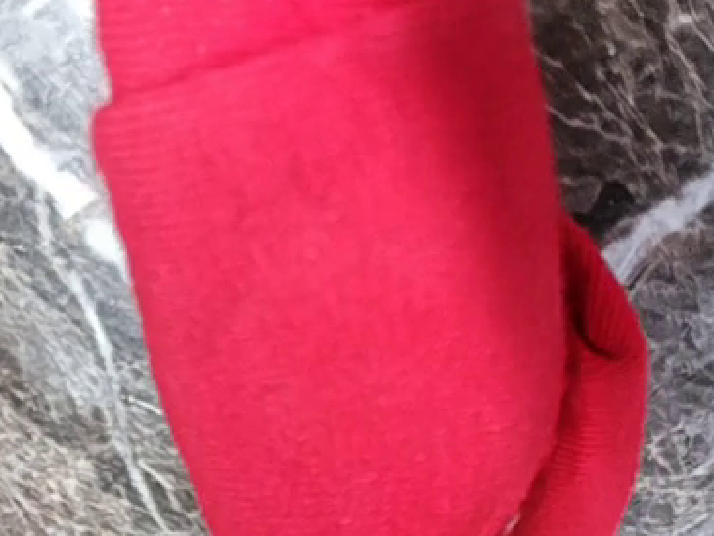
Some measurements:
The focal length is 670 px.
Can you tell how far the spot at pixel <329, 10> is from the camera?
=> 0.053 m.
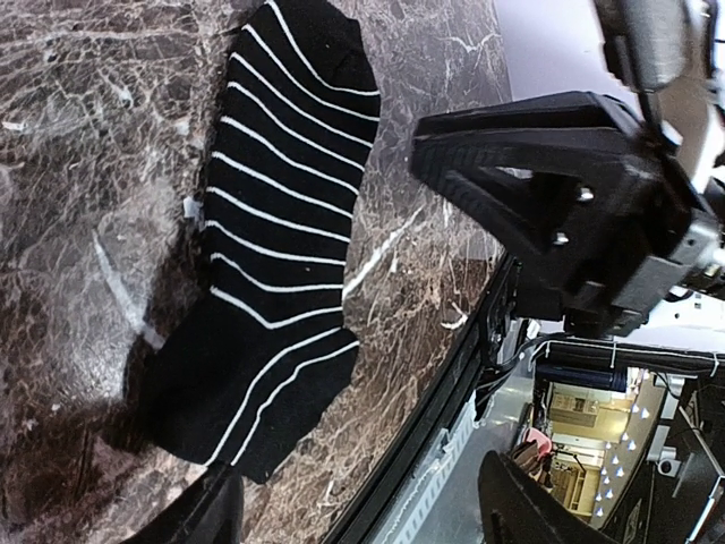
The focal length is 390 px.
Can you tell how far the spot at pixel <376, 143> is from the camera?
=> 0.188 m.
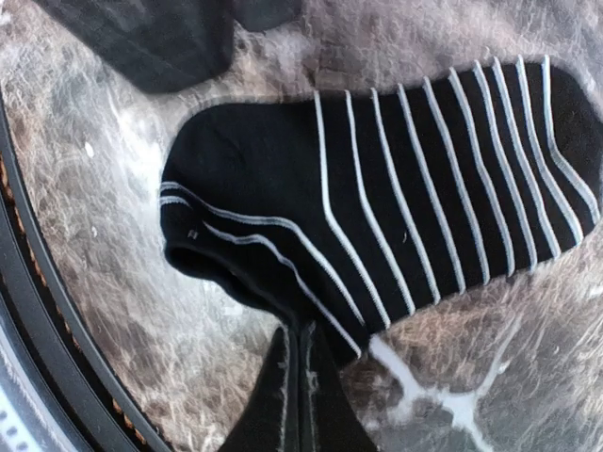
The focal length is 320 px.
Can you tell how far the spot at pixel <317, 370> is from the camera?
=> 0.078 m.
